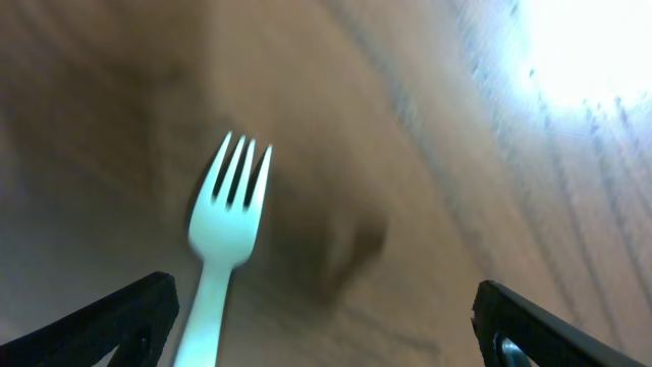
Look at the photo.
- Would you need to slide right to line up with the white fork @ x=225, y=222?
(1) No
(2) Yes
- 1
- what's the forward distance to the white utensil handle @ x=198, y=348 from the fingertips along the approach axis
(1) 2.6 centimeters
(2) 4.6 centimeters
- 2
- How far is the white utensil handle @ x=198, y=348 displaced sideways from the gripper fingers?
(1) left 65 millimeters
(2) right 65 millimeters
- 1
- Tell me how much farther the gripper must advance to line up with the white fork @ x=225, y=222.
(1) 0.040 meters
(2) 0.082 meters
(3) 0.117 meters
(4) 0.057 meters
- 1
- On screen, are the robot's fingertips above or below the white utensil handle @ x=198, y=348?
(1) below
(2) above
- 2
